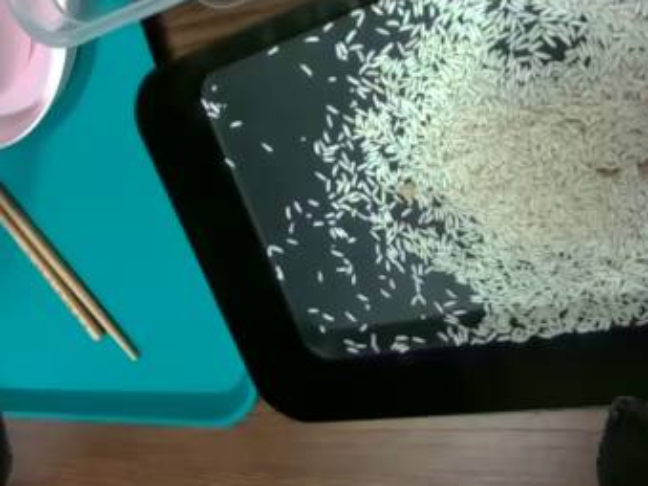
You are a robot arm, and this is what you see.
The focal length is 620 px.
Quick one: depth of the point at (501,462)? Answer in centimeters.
33.1 cm
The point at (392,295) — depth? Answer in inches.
12.3 in
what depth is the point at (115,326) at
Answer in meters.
0.400 m
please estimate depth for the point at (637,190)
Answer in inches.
9.7 in
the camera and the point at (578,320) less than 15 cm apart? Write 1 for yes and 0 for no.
0
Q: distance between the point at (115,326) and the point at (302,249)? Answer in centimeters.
15.6 cm
